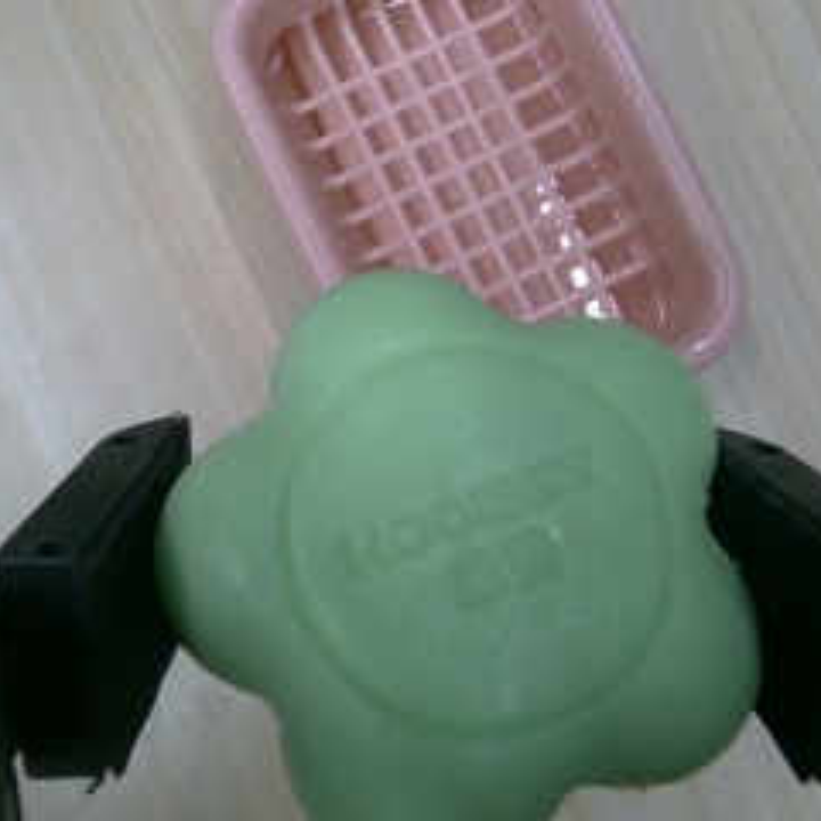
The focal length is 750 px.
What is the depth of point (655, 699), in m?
0.07
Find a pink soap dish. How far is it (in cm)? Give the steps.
Location: (466, 145)
Opposite edges: (271, 184), (702, 184)
Apparent span = 702 − 271 = 431 px
True span ≈ 9.3 cm
Distance = focal length × true span / apparent span = 750 × 9.3 / 431 = 16.2 cm
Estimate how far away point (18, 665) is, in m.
0.07
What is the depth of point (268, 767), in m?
0.19
